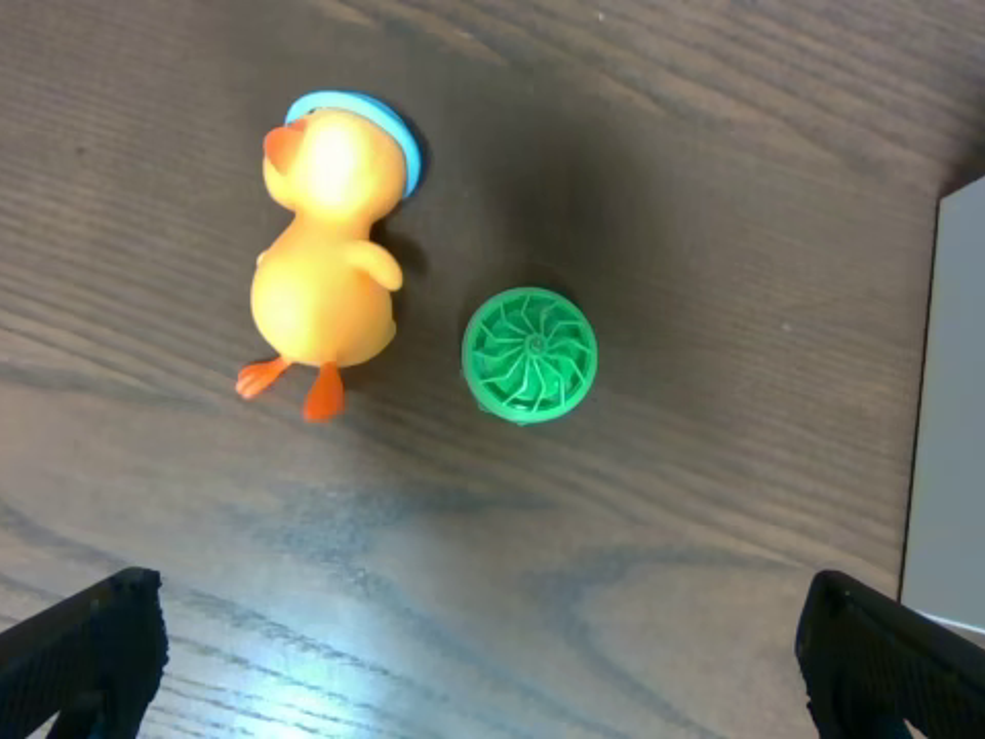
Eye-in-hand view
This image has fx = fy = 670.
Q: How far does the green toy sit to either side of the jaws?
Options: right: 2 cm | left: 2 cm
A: right: 2 cm
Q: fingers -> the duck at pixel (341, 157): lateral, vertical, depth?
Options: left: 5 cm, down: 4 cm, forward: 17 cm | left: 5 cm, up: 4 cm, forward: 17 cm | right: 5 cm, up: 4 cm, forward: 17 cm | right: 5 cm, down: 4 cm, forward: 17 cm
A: left: 5 cm, up: 4 cm, forward: 17 cm
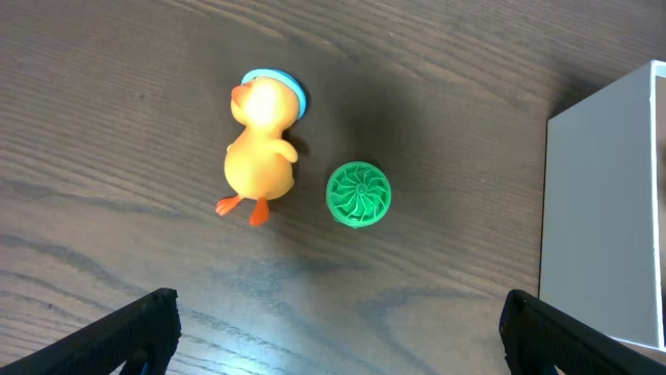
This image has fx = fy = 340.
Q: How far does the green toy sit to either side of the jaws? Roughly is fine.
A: Right: 2 cm.
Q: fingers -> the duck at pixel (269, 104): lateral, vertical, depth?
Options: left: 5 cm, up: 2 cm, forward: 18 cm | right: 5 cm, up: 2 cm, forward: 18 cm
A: left: 5 cm, up: 2 cm, forward: 18 cm
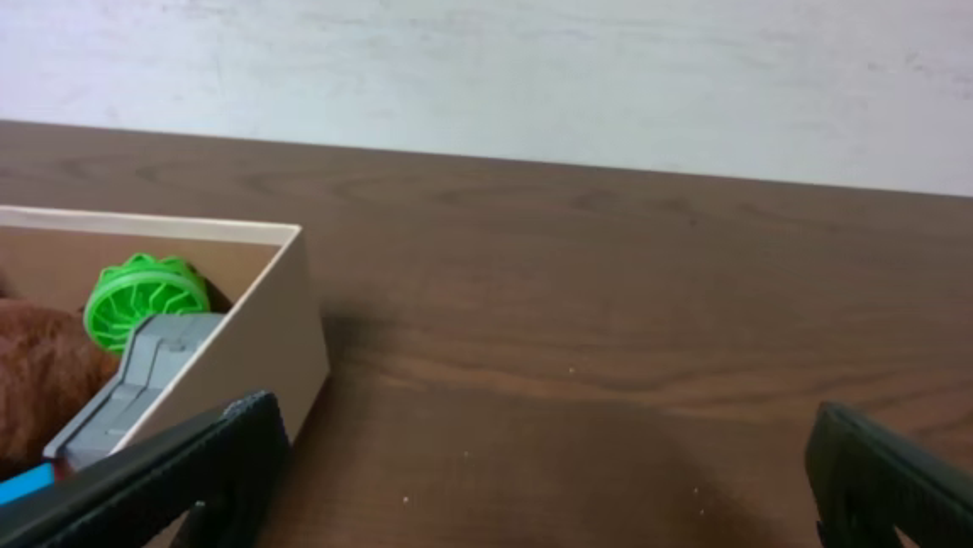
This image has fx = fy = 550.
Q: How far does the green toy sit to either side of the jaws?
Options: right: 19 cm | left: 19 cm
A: left: 19 cm
